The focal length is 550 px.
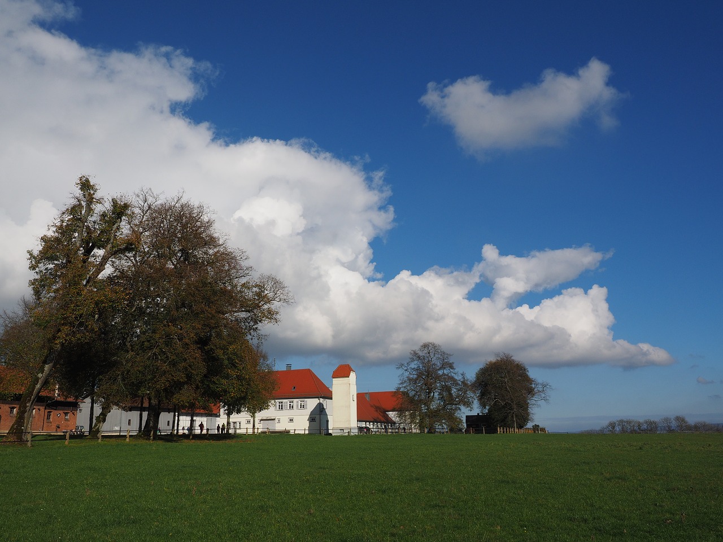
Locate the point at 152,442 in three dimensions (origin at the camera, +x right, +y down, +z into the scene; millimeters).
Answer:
(-14915, 12258, 39000)

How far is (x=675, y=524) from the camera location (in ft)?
35.2

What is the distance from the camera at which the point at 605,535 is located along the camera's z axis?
10008 millimetres

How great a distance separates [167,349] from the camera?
38.0 meters

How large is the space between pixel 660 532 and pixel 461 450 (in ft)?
77.7

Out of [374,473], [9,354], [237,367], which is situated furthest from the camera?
[9,354]

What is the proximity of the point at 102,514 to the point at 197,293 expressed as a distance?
29.4 metres

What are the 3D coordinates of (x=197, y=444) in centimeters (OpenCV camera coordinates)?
(-1189, 1263, 3978)

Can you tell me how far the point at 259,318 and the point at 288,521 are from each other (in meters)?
34.4

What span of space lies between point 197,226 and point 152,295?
23.5 ft

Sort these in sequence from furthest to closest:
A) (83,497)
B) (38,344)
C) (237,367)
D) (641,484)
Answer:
(237,367) → (38,344) → (641,484) → (83,497)

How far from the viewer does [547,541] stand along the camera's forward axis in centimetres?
956

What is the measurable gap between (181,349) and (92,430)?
1584cm

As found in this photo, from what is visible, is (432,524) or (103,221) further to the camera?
(103,221)

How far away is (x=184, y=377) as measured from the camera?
126ft

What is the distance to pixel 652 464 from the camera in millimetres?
22516

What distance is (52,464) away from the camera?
21.8 meters

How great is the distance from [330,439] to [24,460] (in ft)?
114

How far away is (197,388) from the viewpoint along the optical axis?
41906 millimetres

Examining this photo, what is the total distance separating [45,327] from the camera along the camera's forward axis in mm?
34094

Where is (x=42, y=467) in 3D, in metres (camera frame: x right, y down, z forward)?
(-12.06, 7.41, 20.66)

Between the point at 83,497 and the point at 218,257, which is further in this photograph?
the point at 218,257

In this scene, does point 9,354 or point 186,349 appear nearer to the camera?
point 186,349
